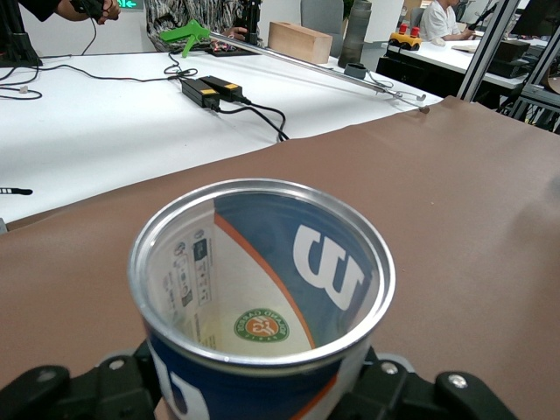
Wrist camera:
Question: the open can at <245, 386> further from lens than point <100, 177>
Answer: No.

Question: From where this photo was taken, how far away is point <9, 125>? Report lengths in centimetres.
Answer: Approx. 56.9cm.

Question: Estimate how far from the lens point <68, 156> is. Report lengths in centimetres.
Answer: Approx. 51.9cm.

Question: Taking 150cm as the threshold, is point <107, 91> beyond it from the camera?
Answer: No.

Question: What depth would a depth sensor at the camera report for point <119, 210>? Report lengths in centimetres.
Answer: Approx. 41.3cm.

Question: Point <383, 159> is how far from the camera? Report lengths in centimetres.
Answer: Approx. 62.1cm.

